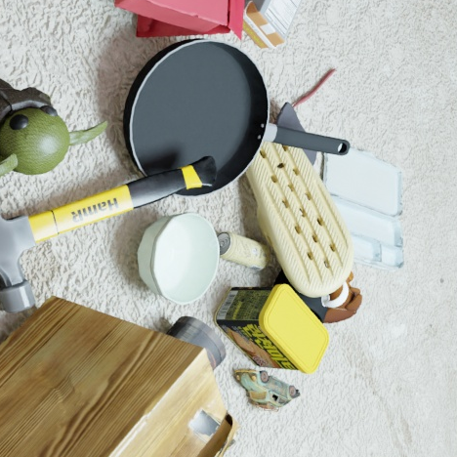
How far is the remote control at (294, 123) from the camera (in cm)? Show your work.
Opposite edges: (282, 105), (313, 166)
Actual size across the line of sight ≈ 10.2 cm
Apparent size = √((313 − 282)² + (166 − 105)²) = 68 px
Focal length ≈ 900 px
Distance from the camera = focal length × actual size / apparent size = 900 × 10.2 / 68 = 135.0 cm
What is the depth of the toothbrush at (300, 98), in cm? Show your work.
Opposite edges: (273, 108), (336, 70)
Actual size across the line of sight ≈ 11.4 cm
Apparent size = √((336 − 273)² + (108 − 70)²) = 74 px
Distance from the camera = focal length × actual size / apparent size = 900 × 11.4 / 74 = 138.6 cm
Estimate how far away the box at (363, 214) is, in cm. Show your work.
Opposite edges: (361, 151), (362, 264)
Actual size across the line of sight ≈ 18.4 cm
Apparent size = √((362 − 361)² + (264 − 151)²) = 113 px
Distance from the camera = focal length × actual size / apparent size = 900 × 18.4 / 113 = 146.5 cm
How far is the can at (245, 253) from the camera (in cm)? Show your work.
Opposite edges: (218, 242), (272, 258)
Actual size across the line of sight ≈ 7.9 cm
Apparent size = √((272 − 218)² + (258 − 242)²) = 56 px
Distance from the camera = focal length × actual size / apparent size = 900 × 7.9 / 56 = 127.0 cm
